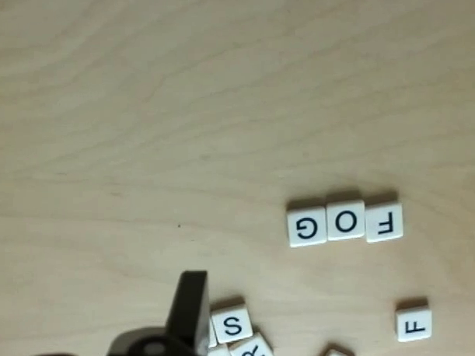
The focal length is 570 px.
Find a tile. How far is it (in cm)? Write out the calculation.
Pixel: (386, 228)
Edges: (366, 223), (403, 220)
Size in the image = √((403 − 366)² + (223 − 220)²) = 37 px
Actual size ≈ 1.8 cm
Depth = focal length × actual size ÷ size in the image = 570 × 1.8 ÷ 37 = 27.7 cm
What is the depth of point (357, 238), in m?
0.286
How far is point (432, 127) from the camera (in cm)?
26.7
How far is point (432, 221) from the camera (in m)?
0.287
